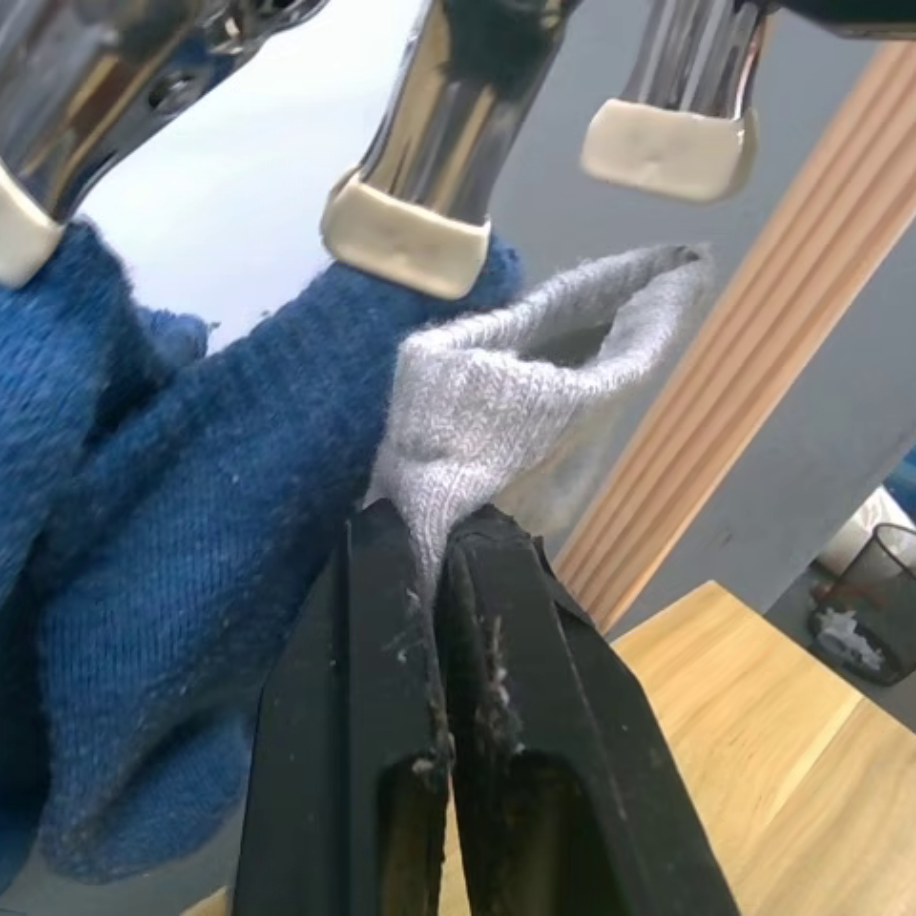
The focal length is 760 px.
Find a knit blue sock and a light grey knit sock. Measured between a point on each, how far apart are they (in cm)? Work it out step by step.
Knit blue sock: pixel (220, 495), depth: about 8.8 cm
Light grey knit sock: pixel (500, 418), depth: about 8.2 cm
Gap across the image: about 3.2 cm
Depth gap = 8.8 - 8.2 = 0.6 cm
Distance = sqrt(gap across the image^2 + depth gap^2) = sqrt(3.2^2 + 0.6^2) = 3.3 cm
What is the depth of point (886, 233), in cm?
26.3
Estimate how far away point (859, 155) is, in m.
0.259
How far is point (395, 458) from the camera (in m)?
0.086
